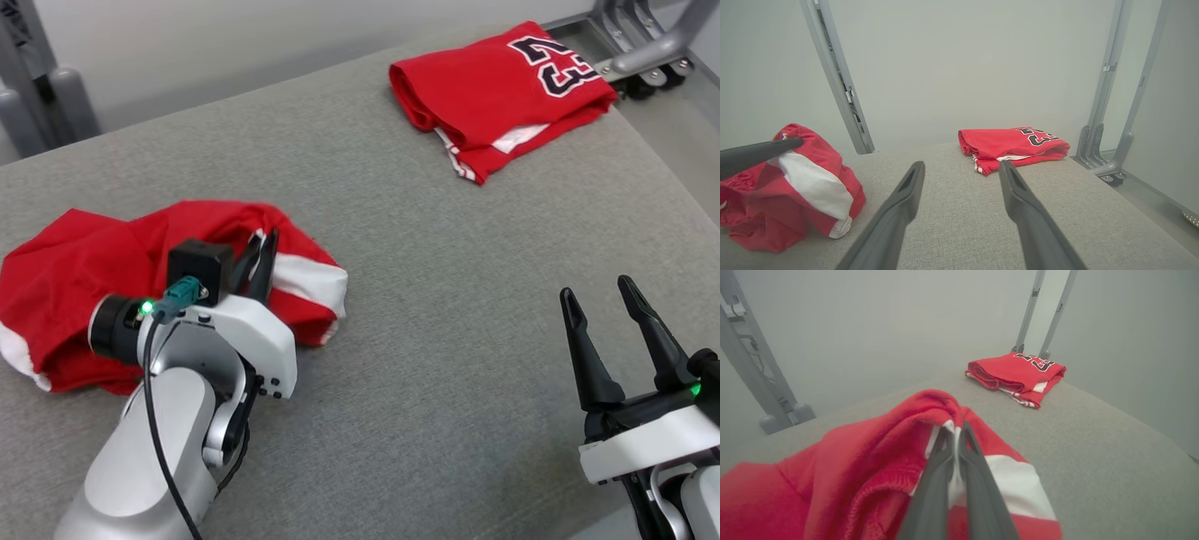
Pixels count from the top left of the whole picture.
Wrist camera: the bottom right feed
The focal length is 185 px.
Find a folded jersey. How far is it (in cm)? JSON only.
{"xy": [1015, 372], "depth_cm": 38.1}
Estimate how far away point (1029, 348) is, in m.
1.003
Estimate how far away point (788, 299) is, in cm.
35.4
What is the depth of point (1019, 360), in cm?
43.2
